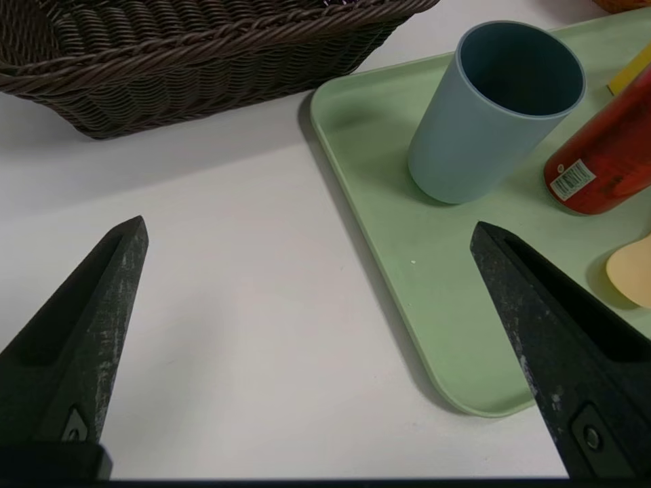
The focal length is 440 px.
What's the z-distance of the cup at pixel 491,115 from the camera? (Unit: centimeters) 23 cm, roughly.
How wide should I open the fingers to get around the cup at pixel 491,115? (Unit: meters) Just about 0.07 m.
